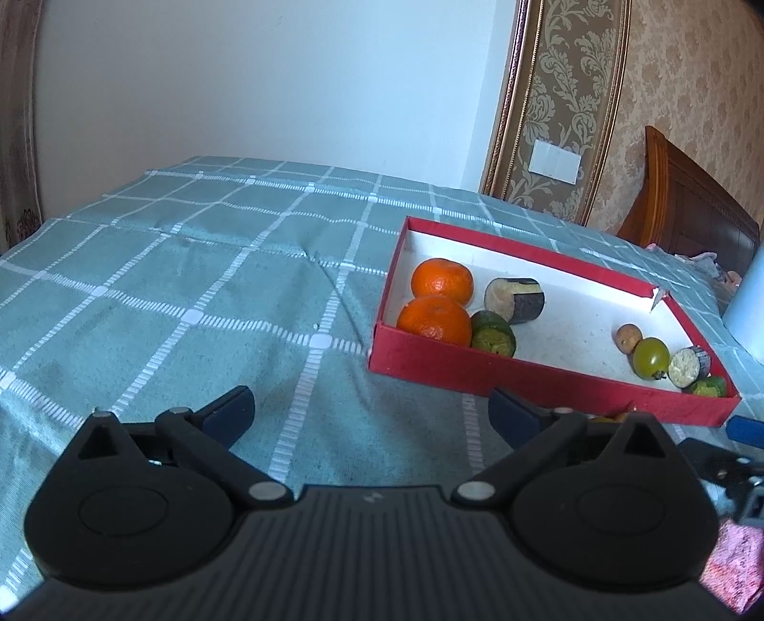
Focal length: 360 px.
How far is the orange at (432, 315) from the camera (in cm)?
20.6
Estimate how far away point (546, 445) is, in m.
0.07
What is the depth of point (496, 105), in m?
0.72
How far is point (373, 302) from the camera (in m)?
0.26
